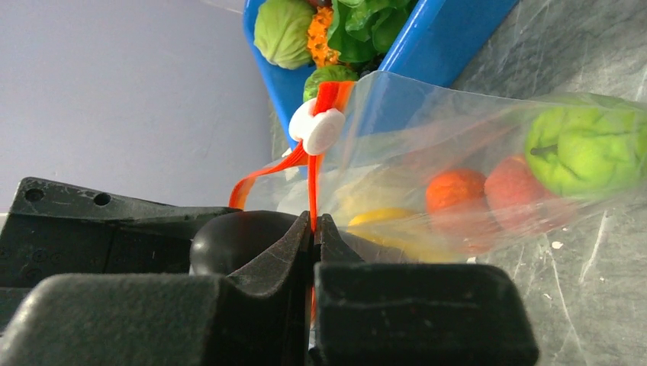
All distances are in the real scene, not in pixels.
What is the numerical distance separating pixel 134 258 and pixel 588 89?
35.3cm

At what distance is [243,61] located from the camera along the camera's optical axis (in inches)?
32.10

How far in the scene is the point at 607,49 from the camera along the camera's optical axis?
25.0 centimetres

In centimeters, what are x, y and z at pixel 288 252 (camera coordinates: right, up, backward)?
(-1.2, -2.1, -9.7)

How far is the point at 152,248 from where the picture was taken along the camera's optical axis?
0.691ft

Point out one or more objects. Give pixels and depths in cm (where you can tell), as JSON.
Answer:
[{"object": "zip-top bag", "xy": [458, 106]}, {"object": "zipper", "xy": [313, 187]}, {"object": "green ball", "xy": [584, 152], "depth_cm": 21.3}]

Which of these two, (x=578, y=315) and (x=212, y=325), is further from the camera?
(x=578, y=315)

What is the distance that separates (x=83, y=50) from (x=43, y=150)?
0.690ft

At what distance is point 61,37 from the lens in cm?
62.4

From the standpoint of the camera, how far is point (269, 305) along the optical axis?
4.4cm

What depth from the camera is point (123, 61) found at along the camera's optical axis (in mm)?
675

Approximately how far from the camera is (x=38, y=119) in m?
0.587

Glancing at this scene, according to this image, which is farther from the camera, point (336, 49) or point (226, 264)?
point (336, 49)

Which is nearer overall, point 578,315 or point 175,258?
point 175,258

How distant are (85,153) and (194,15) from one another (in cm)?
39.8

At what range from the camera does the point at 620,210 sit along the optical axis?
0.799ft

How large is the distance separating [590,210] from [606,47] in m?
0.125

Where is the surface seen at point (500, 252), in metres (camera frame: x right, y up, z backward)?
(0.168, -0.070, -0.322)
